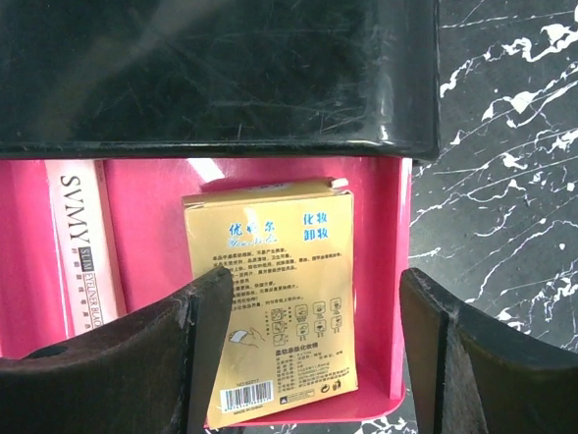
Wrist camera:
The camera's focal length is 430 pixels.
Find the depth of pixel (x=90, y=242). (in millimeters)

Close to 192 mm.

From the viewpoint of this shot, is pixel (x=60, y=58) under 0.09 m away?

no

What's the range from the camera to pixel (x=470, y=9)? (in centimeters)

About 32.1 cm from the camera.

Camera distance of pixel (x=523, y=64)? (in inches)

Estimated at 12.6 in.

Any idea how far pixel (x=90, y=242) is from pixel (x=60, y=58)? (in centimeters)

7.9 cm

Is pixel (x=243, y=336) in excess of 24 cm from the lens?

no

